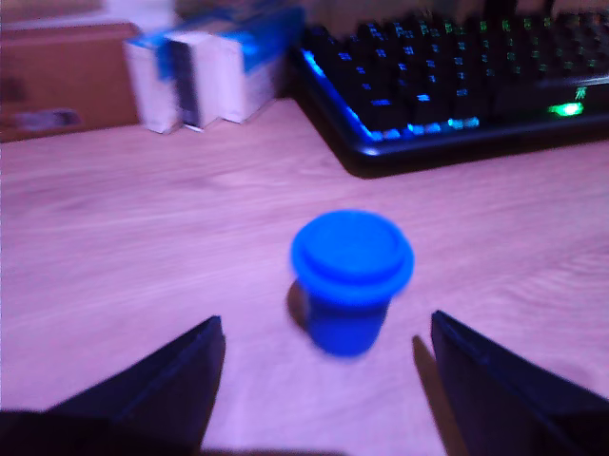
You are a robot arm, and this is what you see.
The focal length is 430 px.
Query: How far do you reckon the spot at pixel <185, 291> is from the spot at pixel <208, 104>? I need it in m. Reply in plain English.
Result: Around 0.140m.
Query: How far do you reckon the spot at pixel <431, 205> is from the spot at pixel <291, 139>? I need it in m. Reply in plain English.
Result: Around 0.097m.
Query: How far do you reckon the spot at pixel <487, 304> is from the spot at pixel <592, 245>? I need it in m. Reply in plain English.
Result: Around 0.069m.
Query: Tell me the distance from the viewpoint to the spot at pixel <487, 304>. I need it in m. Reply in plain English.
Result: Somewhere near 0.163m.
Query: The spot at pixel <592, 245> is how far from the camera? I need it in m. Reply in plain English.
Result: I'd say 0.192m.
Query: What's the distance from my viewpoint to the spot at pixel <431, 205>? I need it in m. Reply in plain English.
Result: Close to 0.212m.
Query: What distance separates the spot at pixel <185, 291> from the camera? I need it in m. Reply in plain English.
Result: Looks like 0.163m.
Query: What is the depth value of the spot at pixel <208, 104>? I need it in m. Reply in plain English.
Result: Depth: 0.260m.
